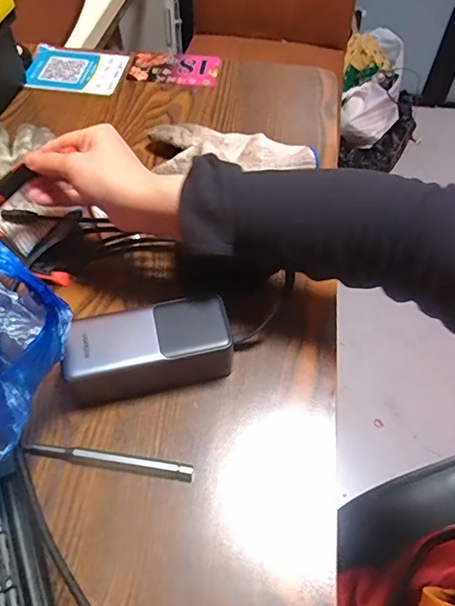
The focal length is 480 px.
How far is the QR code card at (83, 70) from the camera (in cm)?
64.7
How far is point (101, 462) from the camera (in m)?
0.35
